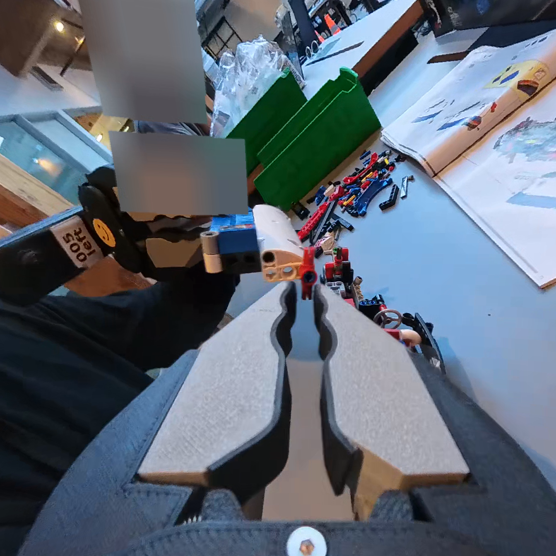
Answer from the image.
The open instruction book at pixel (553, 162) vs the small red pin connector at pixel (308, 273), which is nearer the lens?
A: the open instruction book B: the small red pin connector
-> B
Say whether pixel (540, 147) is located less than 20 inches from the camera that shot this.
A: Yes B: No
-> A
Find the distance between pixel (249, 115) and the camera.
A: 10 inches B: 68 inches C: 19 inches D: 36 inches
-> D
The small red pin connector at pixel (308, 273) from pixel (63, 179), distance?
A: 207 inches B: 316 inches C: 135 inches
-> A
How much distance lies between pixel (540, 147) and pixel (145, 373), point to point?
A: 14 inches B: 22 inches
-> B
